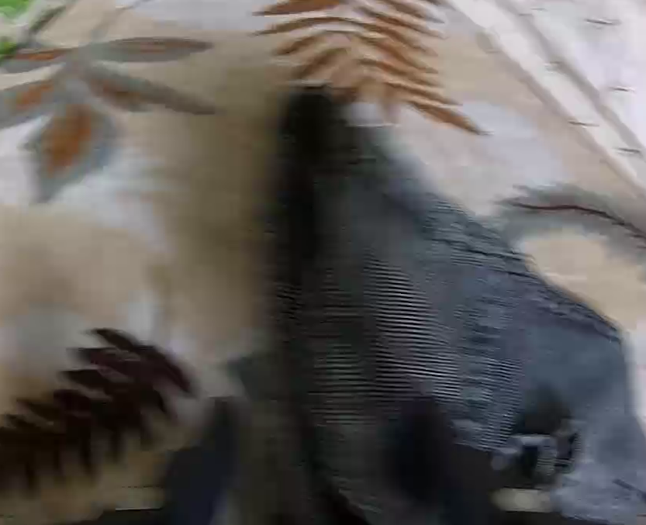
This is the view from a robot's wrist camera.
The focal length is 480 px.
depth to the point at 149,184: 23.0 centimetres.
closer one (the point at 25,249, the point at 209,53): The point at 25,249.
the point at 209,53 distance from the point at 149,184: 8.5 centimetres.
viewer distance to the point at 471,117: 26.4 centimetres.
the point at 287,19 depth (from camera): 26.0 centimetres.
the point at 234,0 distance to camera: 25.9 centimetres.
